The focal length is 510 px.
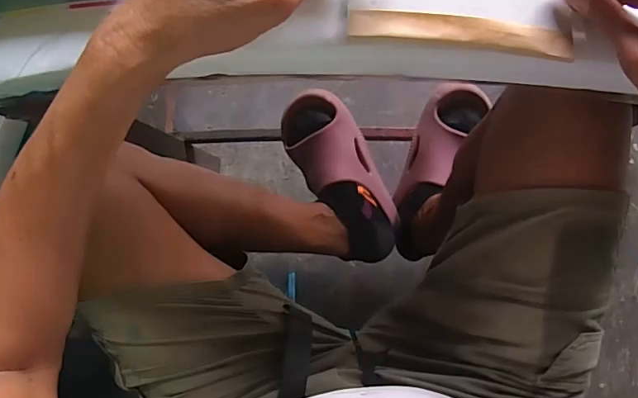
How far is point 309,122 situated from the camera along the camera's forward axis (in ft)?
2.485

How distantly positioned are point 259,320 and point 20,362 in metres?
0.290

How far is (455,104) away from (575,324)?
399mm

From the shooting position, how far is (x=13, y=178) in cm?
23.5

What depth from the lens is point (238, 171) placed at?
1.067 meters

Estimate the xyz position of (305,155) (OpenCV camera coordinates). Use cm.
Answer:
(-2.0, -6.6, 77.5)

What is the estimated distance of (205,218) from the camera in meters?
0.553

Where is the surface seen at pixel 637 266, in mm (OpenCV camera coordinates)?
(732, 134, 988)

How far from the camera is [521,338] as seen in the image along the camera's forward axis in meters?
0.407

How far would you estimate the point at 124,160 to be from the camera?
0.533m

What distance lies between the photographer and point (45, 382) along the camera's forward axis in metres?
0.279

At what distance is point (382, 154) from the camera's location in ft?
3.420

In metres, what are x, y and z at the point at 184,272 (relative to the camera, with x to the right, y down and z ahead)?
(-0.138, 0.075, 0.505)

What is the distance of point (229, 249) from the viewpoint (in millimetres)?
564

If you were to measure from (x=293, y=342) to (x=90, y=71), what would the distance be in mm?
332

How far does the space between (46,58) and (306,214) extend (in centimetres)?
42.1
